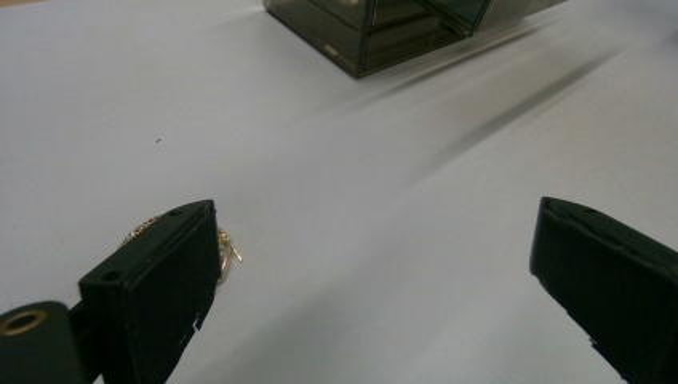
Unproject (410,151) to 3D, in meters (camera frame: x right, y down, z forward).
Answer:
(0.044, -0.026, 0.216)

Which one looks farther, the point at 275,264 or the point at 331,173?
the point at 331,173

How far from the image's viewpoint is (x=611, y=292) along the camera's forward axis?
69mm

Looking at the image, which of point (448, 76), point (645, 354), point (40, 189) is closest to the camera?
point (645, 354)

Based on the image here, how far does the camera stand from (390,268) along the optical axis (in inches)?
6.43

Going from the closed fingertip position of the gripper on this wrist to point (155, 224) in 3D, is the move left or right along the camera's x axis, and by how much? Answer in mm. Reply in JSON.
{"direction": "left", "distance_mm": 51}

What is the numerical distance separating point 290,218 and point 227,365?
0.07 metres

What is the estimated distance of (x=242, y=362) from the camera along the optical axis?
0.434ft

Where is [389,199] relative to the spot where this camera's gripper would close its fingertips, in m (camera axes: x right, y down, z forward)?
(0.018, -0.004, 0.077)

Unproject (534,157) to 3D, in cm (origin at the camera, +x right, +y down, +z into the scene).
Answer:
(12.6, -2.2, 22.2)

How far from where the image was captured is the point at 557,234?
8.1cm

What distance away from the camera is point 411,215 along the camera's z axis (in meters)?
0.18

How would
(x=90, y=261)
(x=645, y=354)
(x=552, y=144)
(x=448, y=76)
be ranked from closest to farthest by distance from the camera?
(x=645, y=354)
(x=90, y=261)
(x=552, y=144)
(x=448, y=76)

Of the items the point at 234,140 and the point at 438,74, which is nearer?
the point at 234,140

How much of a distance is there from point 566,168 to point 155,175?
245 mm

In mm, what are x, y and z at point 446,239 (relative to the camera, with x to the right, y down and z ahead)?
(55, 24, 177)

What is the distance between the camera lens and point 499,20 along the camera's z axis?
17.9cm

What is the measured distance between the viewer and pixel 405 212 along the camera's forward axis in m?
0.18

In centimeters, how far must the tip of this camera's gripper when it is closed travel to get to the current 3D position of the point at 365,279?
5.5

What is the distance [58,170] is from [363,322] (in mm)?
174

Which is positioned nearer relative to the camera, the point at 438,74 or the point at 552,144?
the point at 552,144

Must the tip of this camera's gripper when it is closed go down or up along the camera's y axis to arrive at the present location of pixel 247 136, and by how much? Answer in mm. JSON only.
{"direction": "up", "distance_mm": 41}

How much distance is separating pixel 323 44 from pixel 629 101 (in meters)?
0.25

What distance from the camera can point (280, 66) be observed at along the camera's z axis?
0.26 m

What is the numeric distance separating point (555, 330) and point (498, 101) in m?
0.17

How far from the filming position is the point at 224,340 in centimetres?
13.7

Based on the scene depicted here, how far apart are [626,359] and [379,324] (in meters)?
0.09
